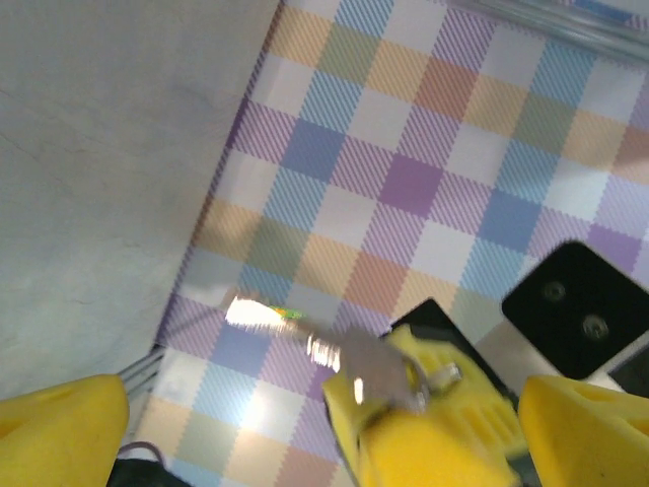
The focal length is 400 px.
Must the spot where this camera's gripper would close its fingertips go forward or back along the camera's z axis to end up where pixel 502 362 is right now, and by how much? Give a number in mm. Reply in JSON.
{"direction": "forward", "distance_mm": 72}

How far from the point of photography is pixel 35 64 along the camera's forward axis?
226mm

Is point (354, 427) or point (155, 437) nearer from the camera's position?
point (354, 427)

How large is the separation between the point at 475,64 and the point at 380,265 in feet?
1.24

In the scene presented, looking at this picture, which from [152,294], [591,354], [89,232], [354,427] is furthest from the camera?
[152,294]

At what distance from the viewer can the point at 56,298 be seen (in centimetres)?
32.2

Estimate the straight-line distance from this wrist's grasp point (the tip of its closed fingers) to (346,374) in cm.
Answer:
2.0

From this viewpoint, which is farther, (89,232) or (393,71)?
(393,71)

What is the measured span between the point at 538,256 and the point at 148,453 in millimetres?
741

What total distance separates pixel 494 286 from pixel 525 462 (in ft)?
2.01

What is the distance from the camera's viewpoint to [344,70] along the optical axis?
2.218 ft

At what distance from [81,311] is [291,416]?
41.7 centimetres

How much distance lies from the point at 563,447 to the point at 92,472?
0.10 metres

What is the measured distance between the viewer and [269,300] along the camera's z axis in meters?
0.67

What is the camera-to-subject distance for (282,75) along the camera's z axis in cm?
67.7

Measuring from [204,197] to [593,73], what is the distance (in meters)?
0.68

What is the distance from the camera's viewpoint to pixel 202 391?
0.67 metres

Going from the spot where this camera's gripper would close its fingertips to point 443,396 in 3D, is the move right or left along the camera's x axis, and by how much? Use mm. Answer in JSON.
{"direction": "right", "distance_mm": 33}

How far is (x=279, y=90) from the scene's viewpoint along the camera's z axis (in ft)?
2.22

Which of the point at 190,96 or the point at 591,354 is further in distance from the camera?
the point at 190,96

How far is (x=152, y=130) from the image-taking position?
0.38 metres

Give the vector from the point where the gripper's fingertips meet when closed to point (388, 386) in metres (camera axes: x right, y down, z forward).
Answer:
(0.017, 0.000, 0.005)

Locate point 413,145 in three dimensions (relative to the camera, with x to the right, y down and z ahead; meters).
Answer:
(0.160, -0.168, 0.674)

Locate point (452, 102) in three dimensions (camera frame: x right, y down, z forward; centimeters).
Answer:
(22.8, -24.1, 67.3)

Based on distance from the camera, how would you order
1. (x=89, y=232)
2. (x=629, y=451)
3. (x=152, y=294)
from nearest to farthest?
1. (x=629, y=451)
2. (x=89, y=232)
3. (x=152, y=294)

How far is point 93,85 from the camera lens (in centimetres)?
27.7

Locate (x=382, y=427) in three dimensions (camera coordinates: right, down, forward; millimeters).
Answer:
(15, 42, 92)
